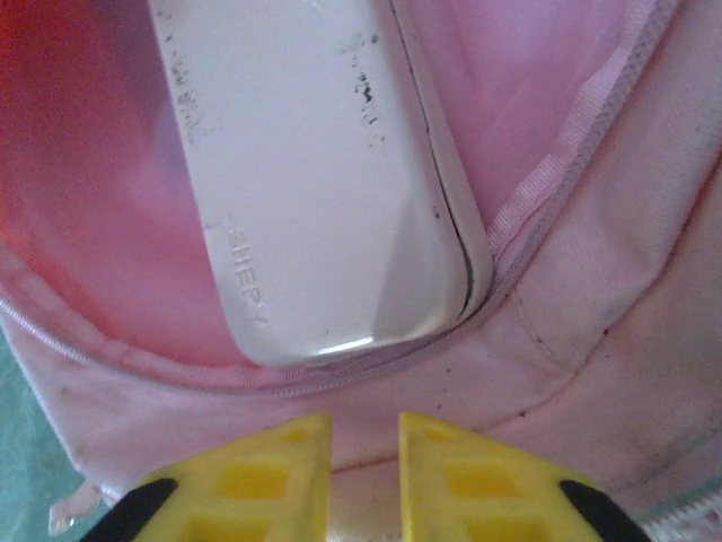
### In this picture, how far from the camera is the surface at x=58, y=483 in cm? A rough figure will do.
about 32 cm

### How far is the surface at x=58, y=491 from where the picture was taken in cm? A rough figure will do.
about 32 cm

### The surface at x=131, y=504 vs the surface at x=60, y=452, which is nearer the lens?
the surface at x=131, y=504

